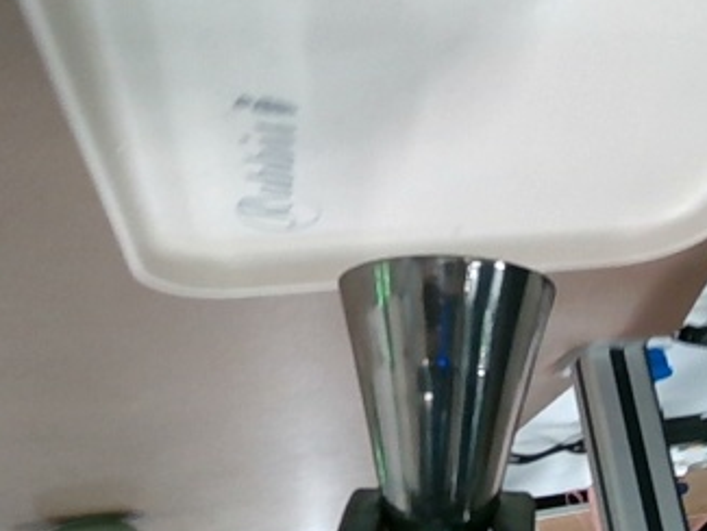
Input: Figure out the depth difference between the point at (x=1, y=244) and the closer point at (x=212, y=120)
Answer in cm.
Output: 6.1 centimetres
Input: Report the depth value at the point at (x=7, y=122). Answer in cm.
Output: 23.3 centimetres
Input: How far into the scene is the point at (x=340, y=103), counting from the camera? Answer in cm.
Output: 23.6 centimetres
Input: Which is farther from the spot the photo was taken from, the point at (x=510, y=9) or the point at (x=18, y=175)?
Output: The point at (x=18, y=175)
